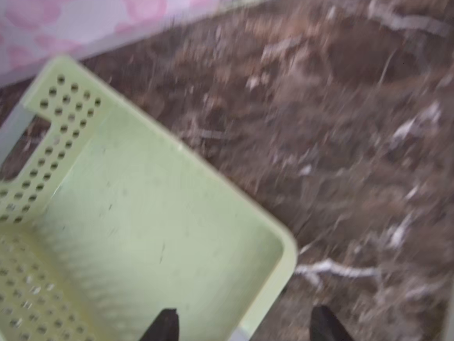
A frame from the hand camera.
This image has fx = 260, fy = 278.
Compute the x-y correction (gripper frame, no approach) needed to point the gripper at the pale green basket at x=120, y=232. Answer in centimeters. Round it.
Go 14 centimeters to the left and 10 centimeters down.
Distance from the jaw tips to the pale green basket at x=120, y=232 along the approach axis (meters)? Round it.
I'd say 0.18 meters.
